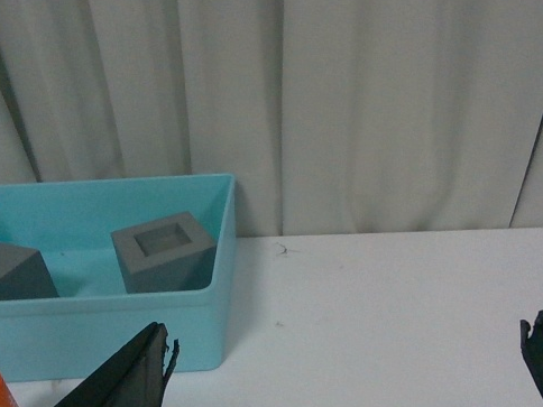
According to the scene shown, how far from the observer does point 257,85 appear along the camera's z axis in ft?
1.710

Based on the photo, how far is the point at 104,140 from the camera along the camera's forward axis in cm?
56.7

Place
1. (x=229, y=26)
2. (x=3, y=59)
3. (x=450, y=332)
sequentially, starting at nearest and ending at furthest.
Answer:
(x=450, y=332) < (x=229, y=26) < (x=3, y=59)

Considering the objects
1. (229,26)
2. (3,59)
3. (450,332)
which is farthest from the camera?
(3,59)

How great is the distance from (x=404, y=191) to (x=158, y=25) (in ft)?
1.191

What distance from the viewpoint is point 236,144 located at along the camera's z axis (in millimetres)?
555

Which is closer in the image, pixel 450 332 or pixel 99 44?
pixel 450 332

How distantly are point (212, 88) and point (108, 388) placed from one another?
471 millimetres

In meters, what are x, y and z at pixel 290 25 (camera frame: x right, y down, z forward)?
(0.020, -0.186, 0.475)

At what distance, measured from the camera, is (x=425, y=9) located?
0.482m

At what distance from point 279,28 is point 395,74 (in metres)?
0.141

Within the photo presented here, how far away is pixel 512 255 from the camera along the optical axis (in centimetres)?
56.4

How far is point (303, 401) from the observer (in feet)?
1.270

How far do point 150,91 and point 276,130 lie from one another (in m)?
0.151

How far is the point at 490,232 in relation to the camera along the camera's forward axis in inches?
24.17

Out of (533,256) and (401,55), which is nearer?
(401,55)

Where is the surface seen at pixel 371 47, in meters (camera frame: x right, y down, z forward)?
(0.112, -0.173, 0.499)

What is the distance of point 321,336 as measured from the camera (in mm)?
456

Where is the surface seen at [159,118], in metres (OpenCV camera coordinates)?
(-0.131, -0.100, 0.538)

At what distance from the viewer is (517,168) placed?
1.854ft

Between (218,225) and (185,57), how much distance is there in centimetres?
21.5

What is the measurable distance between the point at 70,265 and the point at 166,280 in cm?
20.9

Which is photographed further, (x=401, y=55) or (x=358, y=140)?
(x=358, y=140)
